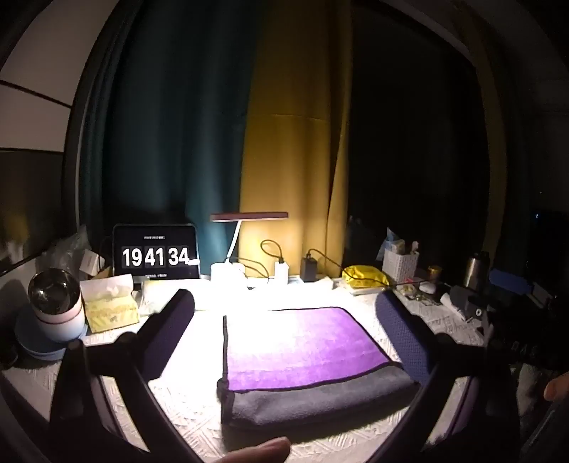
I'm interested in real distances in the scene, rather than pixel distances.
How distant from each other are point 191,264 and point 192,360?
30.1cm

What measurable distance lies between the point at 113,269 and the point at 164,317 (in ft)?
1.714

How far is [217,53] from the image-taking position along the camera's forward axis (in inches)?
17.82

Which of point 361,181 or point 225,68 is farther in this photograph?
point 361,181

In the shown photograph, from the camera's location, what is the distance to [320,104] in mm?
534

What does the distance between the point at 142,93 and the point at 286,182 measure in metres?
0.524

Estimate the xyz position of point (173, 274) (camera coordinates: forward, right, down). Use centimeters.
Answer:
(52.0, -29.4, 11.9)

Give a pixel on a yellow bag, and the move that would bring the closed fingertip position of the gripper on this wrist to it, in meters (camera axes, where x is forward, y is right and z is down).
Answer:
(365, 276), offset (0.461, 0.238, 0.101)

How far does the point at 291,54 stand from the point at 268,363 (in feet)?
2.456

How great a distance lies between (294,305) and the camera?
1.754 feet

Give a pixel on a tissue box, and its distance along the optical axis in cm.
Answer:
[110, 303], 31.2 cm

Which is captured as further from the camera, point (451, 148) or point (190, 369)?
point (451, 148)

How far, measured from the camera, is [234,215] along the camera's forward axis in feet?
1.282

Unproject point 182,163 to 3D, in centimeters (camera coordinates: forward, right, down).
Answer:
(56.5, -29.4, -19.2)

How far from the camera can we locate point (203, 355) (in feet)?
1.047

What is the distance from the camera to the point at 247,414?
0.630ft

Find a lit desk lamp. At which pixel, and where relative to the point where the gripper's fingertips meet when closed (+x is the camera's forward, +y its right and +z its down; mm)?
[228, 271], offset (426, -145, 74)

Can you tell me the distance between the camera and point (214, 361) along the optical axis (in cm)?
31.0

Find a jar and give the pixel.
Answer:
(57, 306)

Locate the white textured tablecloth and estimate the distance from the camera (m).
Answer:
[185,402], 0.211 m

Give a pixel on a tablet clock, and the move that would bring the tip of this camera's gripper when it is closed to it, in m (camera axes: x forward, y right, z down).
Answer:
(155, 254), offset (0.380, -0.341, 0.030)

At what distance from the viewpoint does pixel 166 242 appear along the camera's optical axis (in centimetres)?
53.6

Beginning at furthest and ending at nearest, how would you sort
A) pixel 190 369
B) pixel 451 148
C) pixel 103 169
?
pixel 451 148 → pixel 103 169 → pixel 190 369
